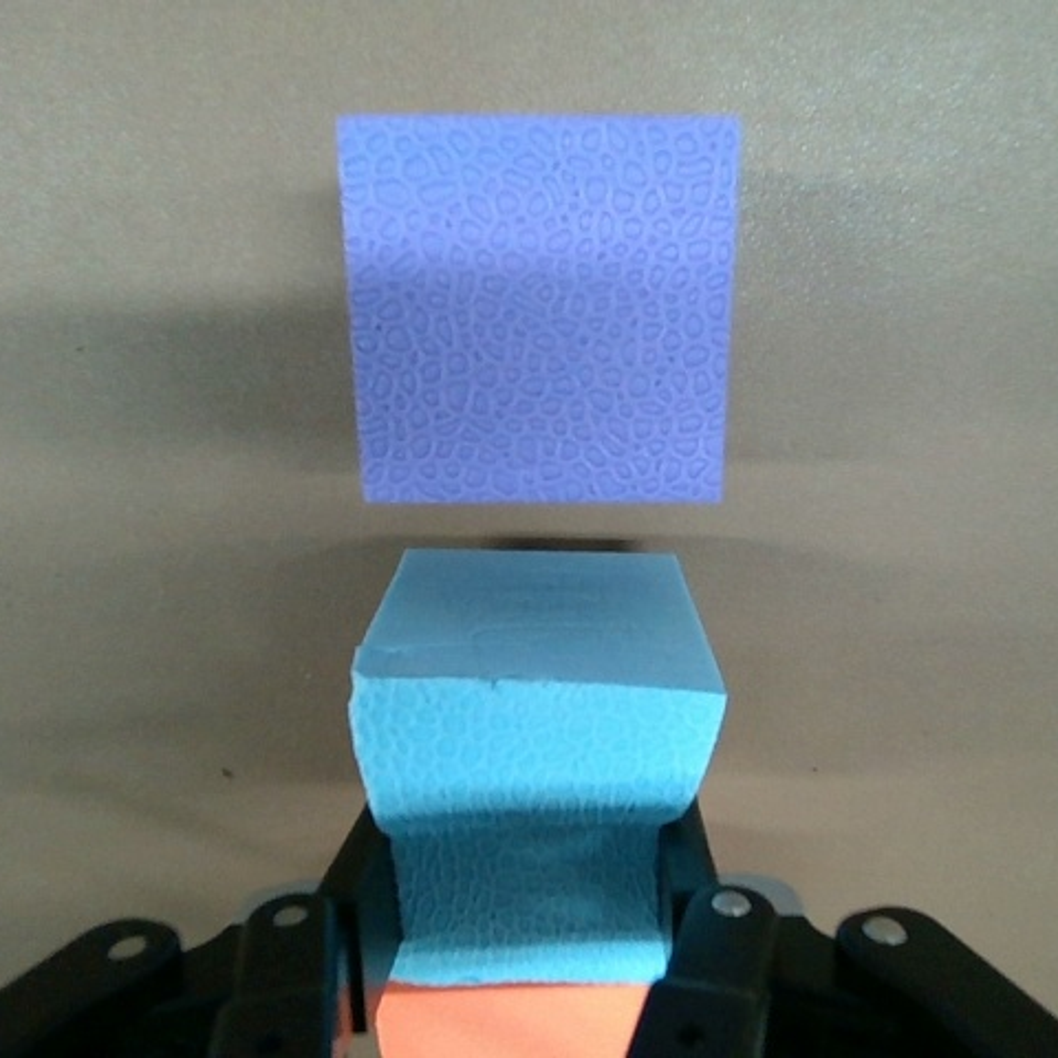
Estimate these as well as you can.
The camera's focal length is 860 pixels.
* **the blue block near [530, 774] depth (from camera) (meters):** 0.144
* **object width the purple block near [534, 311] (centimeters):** 5.9
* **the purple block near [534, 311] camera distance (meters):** 0.131
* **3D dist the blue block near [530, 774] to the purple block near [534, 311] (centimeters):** 7.6
